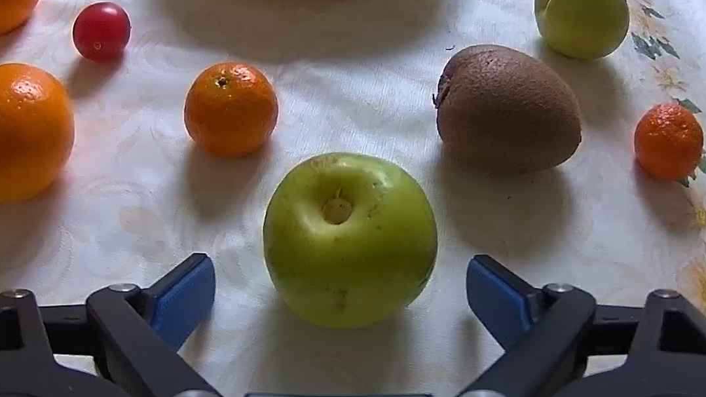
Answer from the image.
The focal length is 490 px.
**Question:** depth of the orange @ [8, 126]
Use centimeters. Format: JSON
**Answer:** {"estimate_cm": 15}

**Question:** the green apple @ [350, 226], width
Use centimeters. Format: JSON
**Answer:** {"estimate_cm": 5}

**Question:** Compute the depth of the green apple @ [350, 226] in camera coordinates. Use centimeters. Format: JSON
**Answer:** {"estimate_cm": 13}

